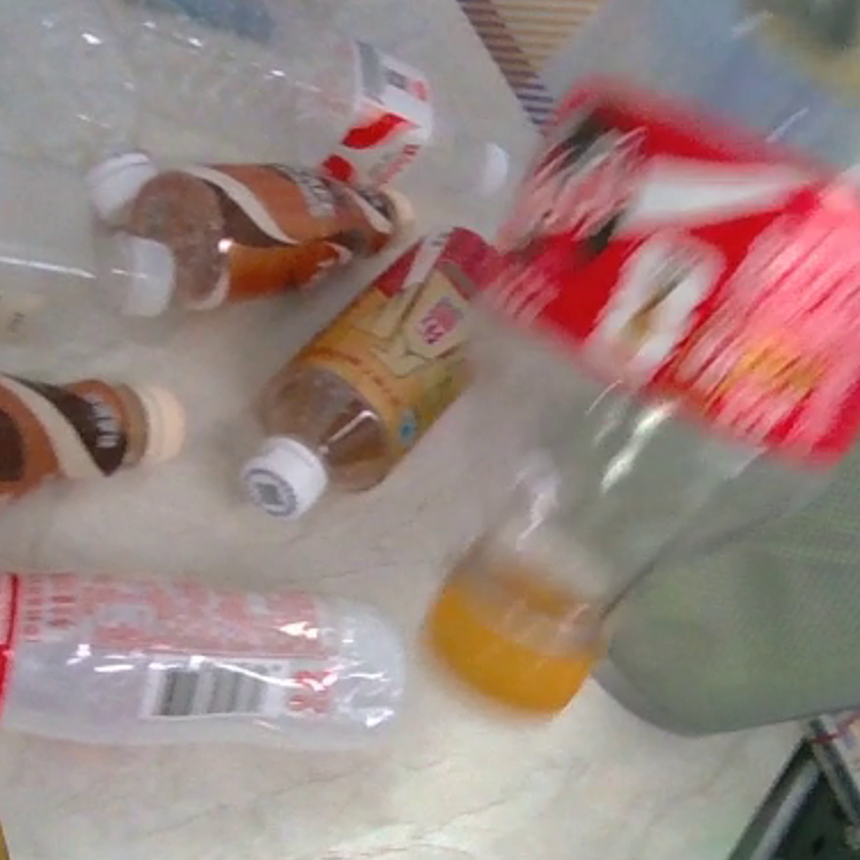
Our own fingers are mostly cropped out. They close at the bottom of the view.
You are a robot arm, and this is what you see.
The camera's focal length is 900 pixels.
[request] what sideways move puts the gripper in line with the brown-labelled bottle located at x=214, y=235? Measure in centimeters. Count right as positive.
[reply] -9.3
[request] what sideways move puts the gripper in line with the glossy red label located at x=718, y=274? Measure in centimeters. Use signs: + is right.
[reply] 3.2
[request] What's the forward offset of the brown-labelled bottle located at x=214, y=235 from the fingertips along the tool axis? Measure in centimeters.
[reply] 29.9
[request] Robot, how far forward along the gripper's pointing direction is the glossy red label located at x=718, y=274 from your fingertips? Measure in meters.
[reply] 0.041
